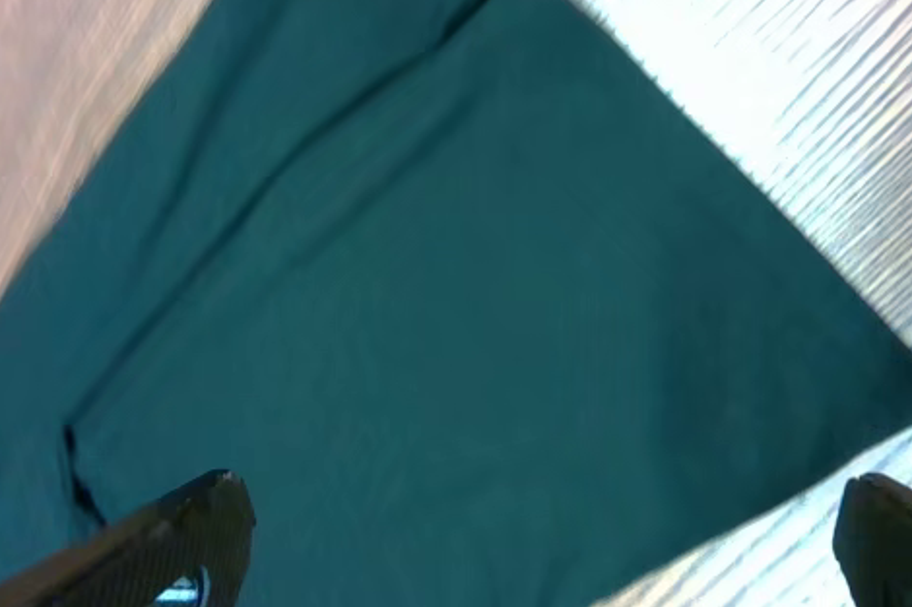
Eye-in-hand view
How much more must the gripper move forward for its fingers to be level with the garment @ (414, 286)? (Unit: metres) No need to be exact. Format: JSON
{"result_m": 0.20}

Left/right offset of the garment with respect to the end effector? (Unit: metres) No need to be exact. Format: JSON Positive means right.
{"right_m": -0.06}

